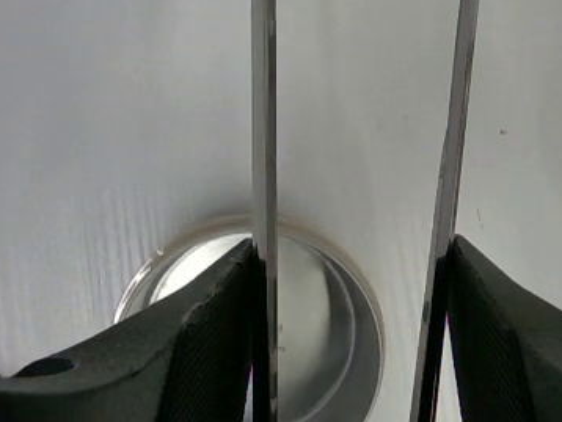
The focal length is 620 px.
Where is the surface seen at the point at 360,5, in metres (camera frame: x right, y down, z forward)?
(0.040, -0.103, 0.301)

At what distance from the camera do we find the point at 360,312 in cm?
29.5

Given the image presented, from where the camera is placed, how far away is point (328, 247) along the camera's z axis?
0.30 meters

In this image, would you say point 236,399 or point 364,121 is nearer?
point 236,399

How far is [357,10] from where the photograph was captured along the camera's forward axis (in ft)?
0.99

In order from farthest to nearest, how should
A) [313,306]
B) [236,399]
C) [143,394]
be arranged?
[313,306], [236,399], [143,394]

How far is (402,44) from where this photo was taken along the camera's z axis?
0.30 metres

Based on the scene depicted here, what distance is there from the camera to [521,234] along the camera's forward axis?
311 millimetres

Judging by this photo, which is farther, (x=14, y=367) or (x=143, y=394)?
(x=14, y=367)

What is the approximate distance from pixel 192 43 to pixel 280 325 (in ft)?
0.47

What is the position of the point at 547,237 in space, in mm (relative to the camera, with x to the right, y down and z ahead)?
(140, 14, 312)

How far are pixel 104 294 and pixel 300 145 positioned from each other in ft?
0.38

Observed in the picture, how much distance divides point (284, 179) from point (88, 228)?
0.312 ft

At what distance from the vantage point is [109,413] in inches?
2.42

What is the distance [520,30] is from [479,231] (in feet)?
0.35

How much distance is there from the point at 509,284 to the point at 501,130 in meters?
0.22

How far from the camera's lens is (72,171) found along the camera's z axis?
0.989 ft

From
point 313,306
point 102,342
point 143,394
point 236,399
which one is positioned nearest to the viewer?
point 143,394

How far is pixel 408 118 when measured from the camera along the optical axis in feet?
1.00

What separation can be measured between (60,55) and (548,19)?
24.6 cm

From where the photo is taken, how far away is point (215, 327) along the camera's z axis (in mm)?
102

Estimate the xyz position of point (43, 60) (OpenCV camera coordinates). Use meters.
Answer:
(-0.111, -0.071, 0.298)

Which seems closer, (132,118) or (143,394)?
(143,394)
